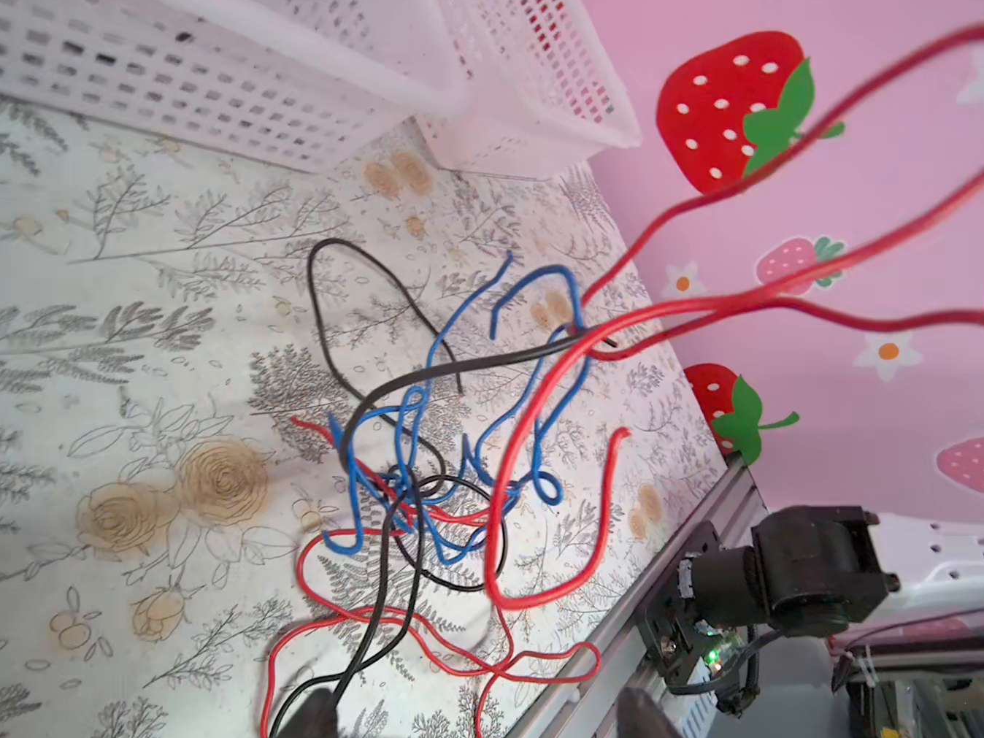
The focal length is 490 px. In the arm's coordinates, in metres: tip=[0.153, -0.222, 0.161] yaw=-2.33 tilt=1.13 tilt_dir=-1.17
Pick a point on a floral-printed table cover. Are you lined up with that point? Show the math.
Floral-printed table cover: pixel (66, 483)
Spot straight below the gripper: (223, 729)
Gap right in the picture ≈ -0.076 m
Gap up in the picture ≈ 0.077 m
Picture right, in the arm's axes = (cos(yaw), sin(yaw)) = (cos(-2.33), sin(-2.33)) = (-0.688, -0.725)
Picture up, in the arm's axes = (-sin(yaw), cos(yaw)) = (0.725, -0.688)
Move = gap right × picture right + gap up × picture up = -0.076 × (-0.688, -0.725) + 0.077 × (0.725, -0.688) = (0.108, 0.002) m
New position = tip + move = (0.153, -0.222) + (0.108, 0.002) = (0.261, -0.220) m
Distance to move = √(0.108² + 0.002²) = 0.108 m
Lined up (within 0.02 m)? 0.108 ≥ 0.02, so no
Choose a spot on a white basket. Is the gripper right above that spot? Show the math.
White basket: pixel (217, 60)
Spot straight below the gripper: (223, 729)
Gap right in the picture ≈ -0.082 m
Gap up in the picture ≈ 0.231 m
Picture right, in the arm's axes = (cos(yaw), sin(yaw)) = (cos(-2.33), sin(-2.33)) = (-0.688, -0.725)
Picture up, in the arm's axes = (-sin(yaw), cos(yaw)) = (0.725, -0.688)
Move = gap right × picture right + gap up × picture up = -0.082 × (-0.688, -0.725) + 0.231 × (0.725, -0.688) = (0.224, -0.099) m
New position = tip + move = (0.153, -0.222) + (0.224, -0.099) = (0.377, -0.321) m
Distance to move = √(0.224² + (-0.099)²) = 0.245 m
Lined up (within 0.02 m)? 0.245 ≥ 0.02, so no
